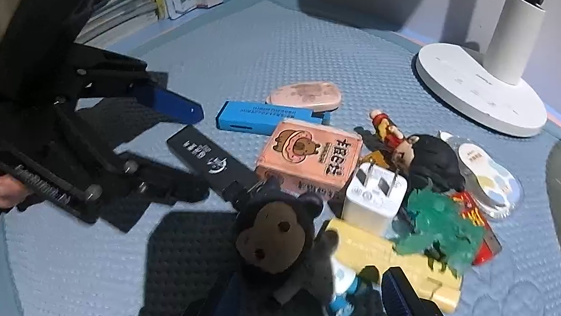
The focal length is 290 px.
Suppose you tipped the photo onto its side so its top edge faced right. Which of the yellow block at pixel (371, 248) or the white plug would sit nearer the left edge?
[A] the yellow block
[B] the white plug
A
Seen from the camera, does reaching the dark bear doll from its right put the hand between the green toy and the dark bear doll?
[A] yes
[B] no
A
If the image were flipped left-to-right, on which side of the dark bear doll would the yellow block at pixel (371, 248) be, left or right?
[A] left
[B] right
A
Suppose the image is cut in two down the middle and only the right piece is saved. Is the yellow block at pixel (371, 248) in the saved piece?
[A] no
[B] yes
B
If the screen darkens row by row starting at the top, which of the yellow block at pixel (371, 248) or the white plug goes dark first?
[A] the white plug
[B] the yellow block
A
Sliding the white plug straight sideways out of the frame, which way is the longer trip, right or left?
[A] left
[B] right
A
